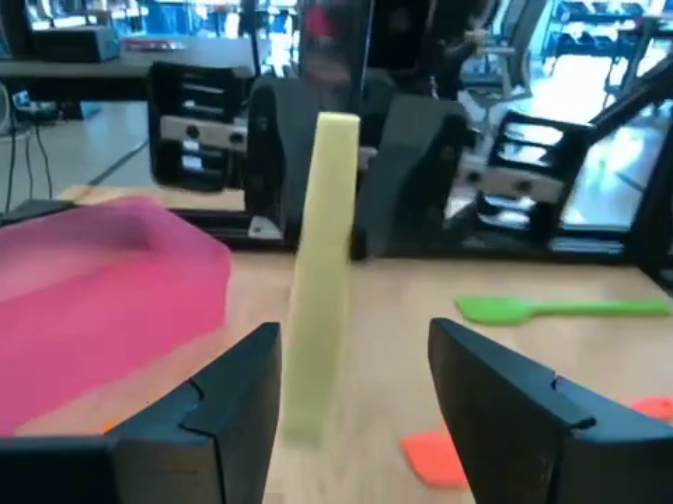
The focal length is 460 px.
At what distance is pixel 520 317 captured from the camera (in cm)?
43.9

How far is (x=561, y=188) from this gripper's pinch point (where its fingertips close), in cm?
13.2

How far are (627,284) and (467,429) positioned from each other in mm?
506

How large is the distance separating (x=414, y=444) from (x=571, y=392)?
10.22 inches

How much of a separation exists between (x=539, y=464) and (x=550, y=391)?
0.43 inches

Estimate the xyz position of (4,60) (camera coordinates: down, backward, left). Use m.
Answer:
(-0.351, -0.790, 0.607)

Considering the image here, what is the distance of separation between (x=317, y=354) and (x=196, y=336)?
1.004 feet

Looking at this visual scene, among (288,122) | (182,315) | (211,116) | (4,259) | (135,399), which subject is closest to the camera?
(288,122)

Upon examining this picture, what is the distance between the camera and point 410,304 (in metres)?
0.452

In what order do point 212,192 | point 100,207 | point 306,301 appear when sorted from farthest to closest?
point 100,207, point 212,192, point 306,301

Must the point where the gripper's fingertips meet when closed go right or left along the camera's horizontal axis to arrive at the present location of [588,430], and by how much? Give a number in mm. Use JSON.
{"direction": "right", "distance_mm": 29}

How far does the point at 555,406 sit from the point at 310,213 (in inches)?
3.01

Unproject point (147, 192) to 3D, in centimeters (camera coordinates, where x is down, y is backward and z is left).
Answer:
(-8.9, -66.4, 28.3)

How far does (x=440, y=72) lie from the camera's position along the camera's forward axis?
199mm

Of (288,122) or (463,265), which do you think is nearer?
(288,122)

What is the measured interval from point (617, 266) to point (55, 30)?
95.0cm

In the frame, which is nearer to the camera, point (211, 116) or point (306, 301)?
point (306, 301)

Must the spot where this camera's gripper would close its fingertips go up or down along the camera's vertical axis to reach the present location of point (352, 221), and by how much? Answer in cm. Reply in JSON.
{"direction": "up", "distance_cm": 2.8}

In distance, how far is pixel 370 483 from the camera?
0.281 m

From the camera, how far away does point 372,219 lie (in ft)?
0.437

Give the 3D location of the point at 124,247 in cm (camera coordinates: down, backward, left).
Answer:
(-0.5, -49.1, 23.7)

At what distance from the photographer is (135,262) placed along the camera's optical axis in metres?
0.490

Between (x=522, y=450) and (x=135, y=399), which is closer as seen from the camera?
(x=522, y=450)

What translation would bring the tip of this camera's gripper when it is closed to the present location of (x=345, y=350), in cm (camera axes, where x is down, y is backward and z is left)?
(6.4, -27.9, -0.4)

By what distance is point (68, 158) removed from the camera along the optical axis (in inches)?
119.62

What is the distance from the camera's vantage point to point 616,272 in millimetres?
527

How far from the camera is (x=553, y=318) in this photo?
0.443m
